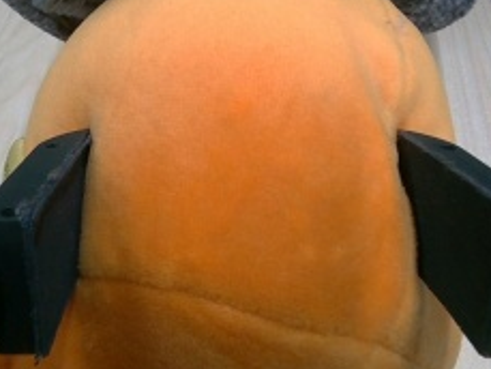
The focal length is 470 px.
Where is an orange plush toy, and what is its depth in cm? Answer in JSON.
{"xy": [243, 74], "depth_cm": 8.5}
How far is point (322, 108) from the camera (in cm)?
8.5
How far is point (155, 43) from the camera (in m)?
0.09
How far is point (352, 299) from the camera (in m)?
0.08
